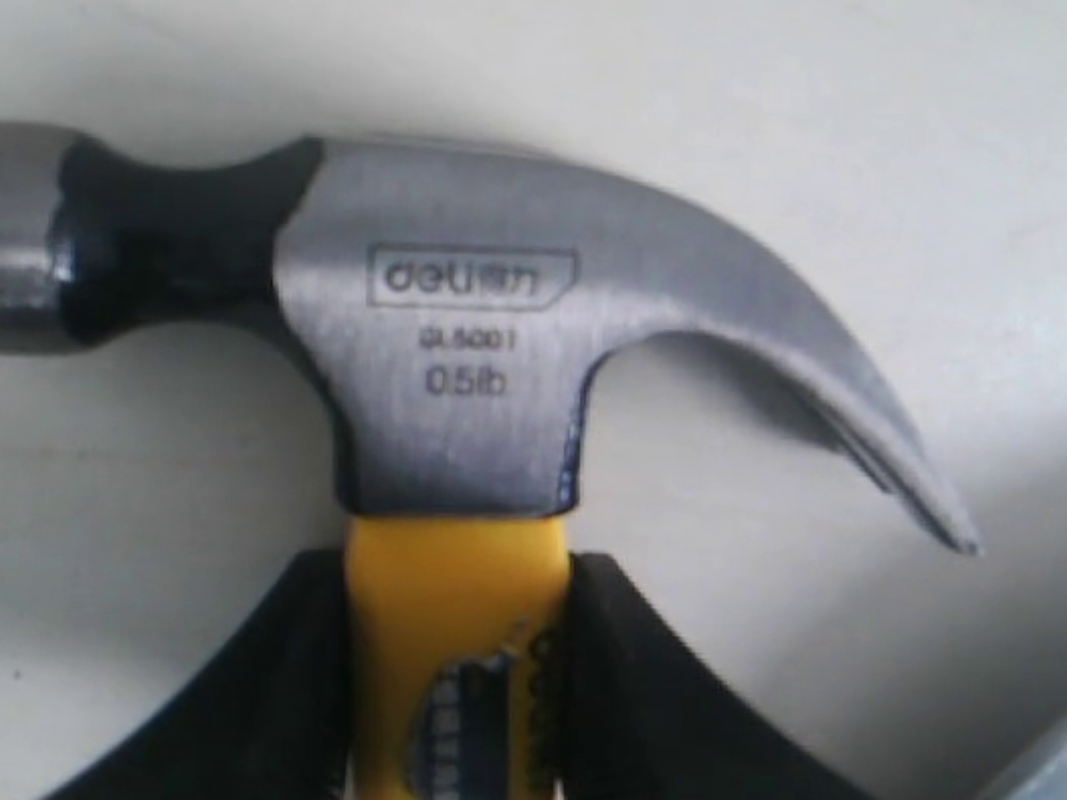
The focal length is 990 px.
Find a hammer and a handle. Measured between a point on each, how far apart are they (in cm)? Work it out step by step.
Hammer: pixel (447, 287), depth ≈ 9.3 cm
Handle: pixel (457, 596), depth ≈ 10.2 cm
Difference in the image plane ≈ 3.1 cm
Depth difference = 10.2 - 9.3 = 0.9 cm
Distance = sqrt(difference in the image plane^2 + depth difference^2) = sqrt(3.1^2 + 0.9^2) = 3.2 cm
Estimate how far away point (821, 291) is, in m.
0.122
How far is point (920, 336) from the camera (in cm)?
12.4
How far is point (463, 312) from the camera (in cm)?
9.4
